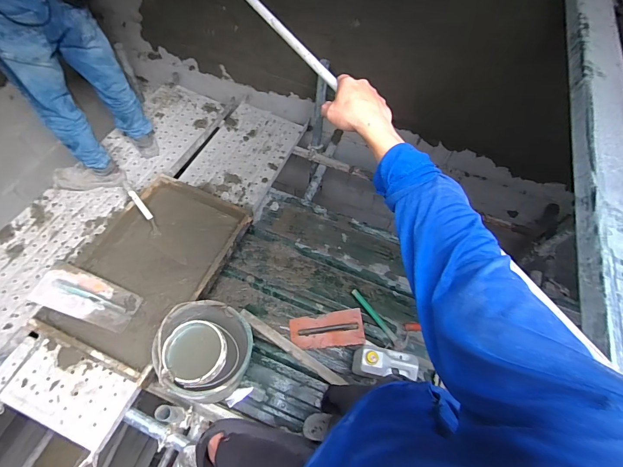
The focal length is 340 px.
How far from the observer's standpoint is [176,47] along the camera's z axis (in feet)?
6.916

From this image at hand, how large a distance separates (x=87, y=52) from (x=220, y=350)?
1215 mm

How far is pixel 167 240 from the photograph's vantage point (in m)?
1.502

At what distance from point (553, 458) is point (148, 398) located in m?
1.459

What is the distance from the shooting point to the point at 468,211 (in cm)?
39.4

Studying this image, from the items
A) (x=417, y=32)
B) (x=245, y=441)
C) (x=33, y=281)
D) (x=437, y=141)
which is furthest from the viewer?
(x=437, y=141)

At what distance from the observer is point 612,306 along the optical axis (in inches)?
18.41

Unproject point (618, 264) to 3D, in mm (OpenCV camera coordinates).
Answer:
(451, 46, 503)

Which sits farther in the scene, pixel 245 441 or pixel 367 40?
pixel 367 40

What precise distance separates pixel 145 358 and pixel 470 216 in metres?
1.325

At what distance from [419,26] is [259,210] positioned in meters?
1.156

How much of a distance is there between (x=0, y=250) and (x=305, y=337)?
1.334 m

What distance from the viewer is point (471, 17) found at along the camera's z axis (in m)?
1.448

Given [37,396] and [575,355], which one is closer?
[575,355]

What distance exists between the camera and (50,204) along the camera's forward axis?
155.7 centimetres

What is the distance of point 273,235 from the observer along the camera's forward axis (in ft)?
5.678

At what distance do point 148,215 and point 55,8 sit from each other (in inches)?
29.91

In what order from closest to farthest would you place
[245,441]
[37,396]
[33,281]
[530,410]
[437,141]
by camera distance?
1. [530,410]
2. [245,441]
3. [37,396]
4. [33,281]
5. [437,141]

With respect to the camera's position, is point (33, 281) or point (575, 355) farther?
point (33, 281)

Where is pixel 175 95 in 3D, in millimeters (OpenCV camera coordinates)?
(-795, -808, 2000)

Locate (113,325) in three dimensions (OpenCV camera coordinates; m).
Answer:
(-0.750, 0.349, 1.295)

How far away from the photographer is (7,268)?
1389 mm

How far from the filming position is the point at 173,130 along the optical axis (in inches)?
73.76
